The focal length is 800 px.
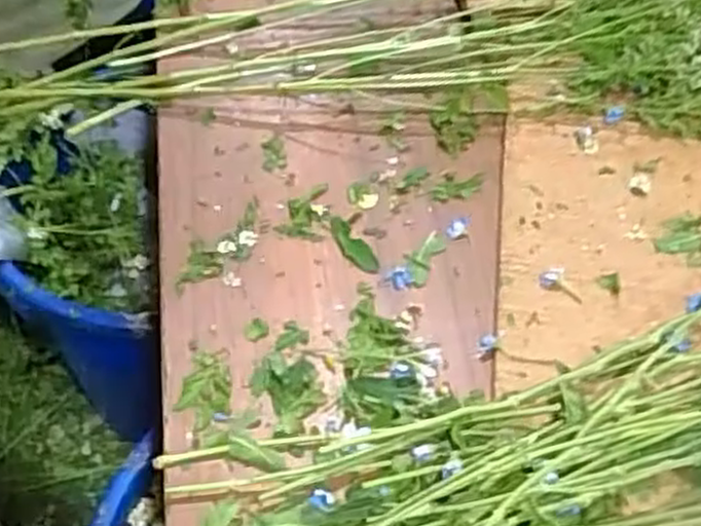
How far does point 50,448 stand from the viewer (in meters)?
1.28

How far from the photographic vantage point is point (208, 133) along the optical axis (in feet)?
2.42

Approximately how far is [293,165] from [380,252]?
0.12 meters

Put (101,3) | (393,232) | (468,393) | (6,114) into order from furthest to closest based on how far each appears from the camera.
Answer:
(101,3) → (6,114) → (393,232) → (468,393)

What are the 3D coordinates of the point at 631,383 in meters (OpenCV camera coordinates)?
(0.190, 0.083, 0.566)

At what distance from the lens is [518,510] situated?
0.51m

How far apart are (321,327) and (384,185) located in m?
0.16

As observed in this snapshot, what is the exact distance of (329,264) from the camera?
655 millimetres

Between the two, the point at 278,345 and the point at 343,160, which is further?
the point at 343,160

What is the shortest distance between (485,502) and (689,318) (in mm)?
220

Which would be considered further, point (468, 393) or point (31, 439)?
point (31, 439)

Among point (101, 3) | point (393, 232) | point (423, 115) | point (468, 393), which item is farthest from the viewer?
point (101, 3)

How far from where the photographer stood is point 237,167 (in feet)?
2.34

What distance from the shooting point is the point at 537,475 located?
520 millimetres

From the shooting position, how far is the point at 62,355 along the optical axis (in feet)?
4.15

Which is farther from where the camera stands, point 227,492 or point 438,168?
point 438,168

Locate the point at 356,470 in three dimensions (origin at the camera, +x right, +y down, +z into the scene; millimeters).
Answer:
(3, 140, 541)

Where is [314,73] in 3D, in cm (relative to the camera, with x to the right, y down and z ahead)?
(-3.6, -18.2, 77.3)

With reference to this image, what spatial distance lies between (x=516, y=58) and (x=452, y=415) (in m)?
0.38

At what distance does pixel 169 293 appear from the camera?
2.042 feet

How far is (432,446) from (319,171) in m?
0.28

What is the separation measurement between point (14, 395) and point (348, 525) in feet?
3.14

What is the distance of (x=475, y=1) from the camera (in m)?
0.83
